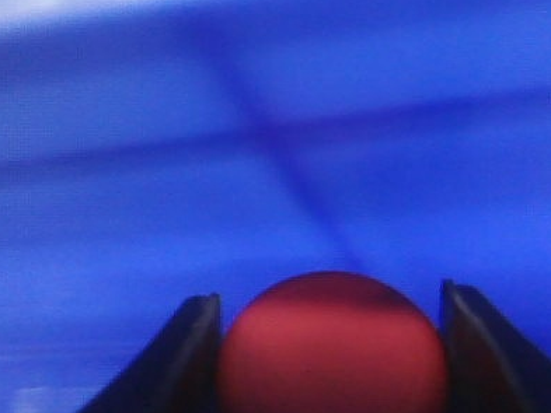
**Of the two, point x=177, y=293 and point x=62, y=230, which is closest to the camera? Tell me briefly.**
The closer one is point x=62, y=230.

**Please determine whether point x=268, y=301 is closer to the camera than point x=527, y=293.**
yes

**How far does point x=89, y=230 lie from the point of view of this shot? Tell me briefly.**
About 133 millimetres from the camera.

**camera to point x=358, y=228 distance pls
Tell me briefly.**
Estimated at 125 millimetres.

**What's the distance from my viewpoint to point x=16, y=241? Tell me briefly.**
The camera is 140 millimetres from point x=16, y=241.

**Say how far point x=16, y=241 is from point x=177, y=293. Tell me briefly.**
They're about 40 millimetres apart.

**Can you estimate how far point x=527, y=293 is from point x=268, y=301? Tell me briefly.**
Roughly 76 millimetres in a straight line.

**Estimate the real-world distance between point x=89, y=230 and point x=62, y=230. Tell me briefly.**
5 millimetres or so.

